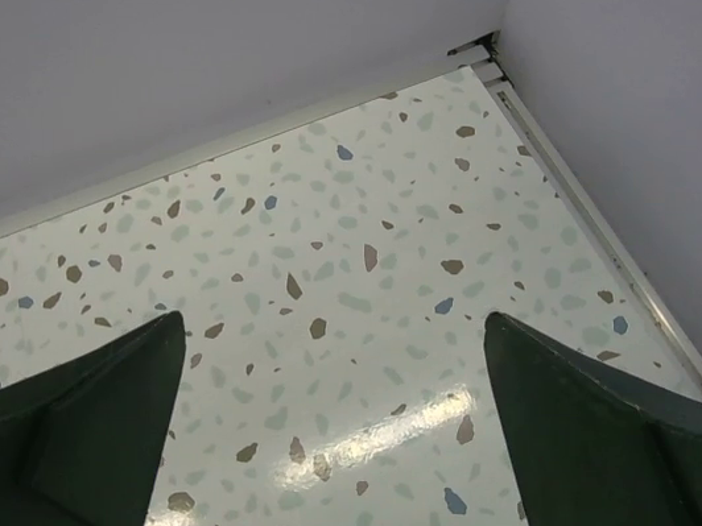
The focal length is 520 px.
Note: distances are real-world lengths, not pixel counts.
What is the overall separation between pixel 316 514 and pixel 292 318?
0.517ft

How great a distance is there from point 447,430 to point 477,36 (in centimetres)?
43.0

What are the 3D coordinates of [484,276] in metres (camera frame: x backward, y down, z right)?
(-0.460, 0.012, 0.118)

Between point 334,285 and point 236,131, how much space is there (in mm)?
205

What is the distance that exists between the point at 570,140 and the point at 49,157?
512 millimetres

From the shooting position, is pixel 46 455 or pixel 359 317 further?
pixel 359 317

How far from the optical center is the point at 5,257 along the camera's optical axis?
0.492 meters

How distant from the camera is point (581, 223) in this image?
1.608ft

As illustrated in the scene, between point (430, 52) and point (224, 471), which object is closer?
point (224, 471)

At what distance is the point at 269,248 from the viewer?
0.481 meters

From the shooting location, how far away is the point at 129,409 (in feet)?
0.361

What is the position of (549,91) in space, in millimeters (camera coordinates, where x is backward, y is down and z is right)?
(-536, -176, 204)

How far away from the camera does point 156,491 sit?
0.400 m

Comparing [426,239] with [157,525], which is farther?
[426,239]

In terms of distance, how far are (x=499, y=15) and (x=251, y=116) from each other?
0.294 metres

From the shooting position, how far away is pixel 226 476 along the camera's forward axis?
1.322 ft

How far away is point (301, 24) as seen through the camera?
0.472 m

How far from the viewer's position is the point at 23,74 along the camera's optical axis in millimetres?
402

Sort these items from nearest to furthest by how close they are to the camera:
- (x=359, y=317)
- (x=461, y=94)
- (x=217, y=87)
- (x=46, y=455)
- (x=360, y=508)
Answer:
(x=46, y=455), (x=360, y=508), (x=359, y=317), (x=217, y=87), (x=461, y=94)

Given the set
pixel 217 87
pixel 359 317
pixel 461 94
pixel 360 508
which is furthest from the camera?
pixel 461 94

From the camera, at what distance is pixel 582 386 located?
9.3cm

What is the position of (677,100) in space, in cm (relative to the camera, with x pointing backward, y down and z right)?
(-39.2, -12.2, 24.5)

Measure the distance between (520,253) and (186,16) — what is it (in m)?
0.348
